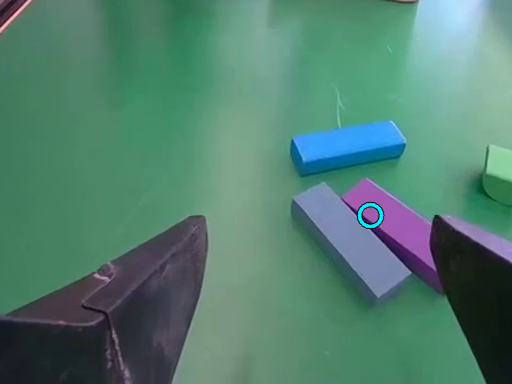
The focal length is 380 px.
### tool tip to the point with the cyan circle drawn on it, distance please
112 mm.

